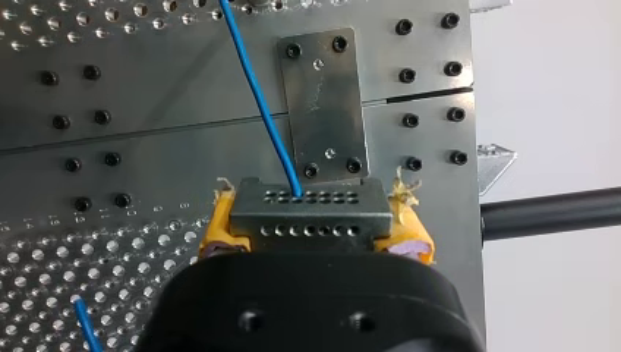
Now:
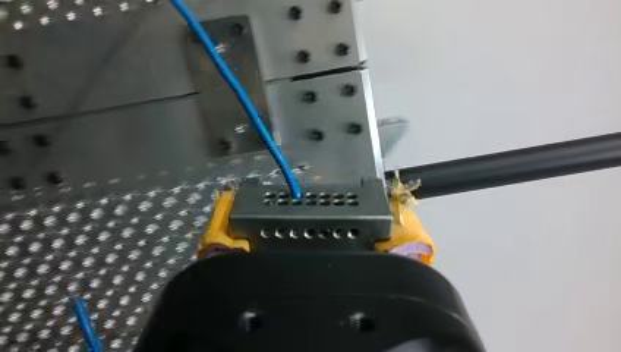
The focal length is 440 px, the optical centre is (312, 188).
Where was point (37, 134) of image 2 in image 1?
[108, 151]
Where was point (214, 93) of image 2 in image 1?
[306, 113]
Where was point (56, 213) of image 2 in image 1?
[119, 238]
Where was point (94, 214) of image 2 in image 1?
[161, 241]
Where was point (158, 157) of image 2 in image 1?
[238, 181]
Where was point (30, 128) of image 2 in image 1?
[100, 143]
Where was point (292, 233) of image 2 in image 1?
moved
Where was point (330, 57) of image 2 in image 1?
[437, 77]
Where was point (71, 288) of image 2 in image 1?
[129, 320]
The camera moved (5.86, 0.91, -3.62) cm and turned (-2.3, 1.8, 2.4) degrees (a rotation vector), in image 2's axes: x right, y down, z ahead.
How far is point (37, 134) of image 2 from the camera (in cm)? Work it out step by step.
In image 1: (108, 151)
Lens distortion: small
Corrected for the turn = (108, 151) rotated by (2.3, -1.8, -2.4) degrees = (88, 141)
Shift in x = 88 - 37 = 51 px
Pixels from centre = 88 - 312 = -224 px
Depth = (focal length × move right - pixels from centre × move ahead) / shift = (440 × 5.86 - (-224) × (-3.62)) / 51 = (2578.4 - 810.88) / 51 = 1767.52 / 51 = 34.7 cm
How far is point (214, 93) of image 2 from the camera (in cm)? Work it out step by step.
In image 1: (306, 113)
Lens distortion: small
Corrected for the turn = (306, 113) rotated by (2.3, -1.8, -2.4) degrees = (289, 95)
Shift in x = 289 - 214 = 75 px
Pixels from centre = 289 - 312 = -23 px
Depth = (focal length × move right - pixels from centre × move ahead) / shift = (440 × 5.86 - (-23) × (-3.62)) / 75 = (2578.4 - 83.26) / 75 = 2495.14 / 75 = 33.3 cm
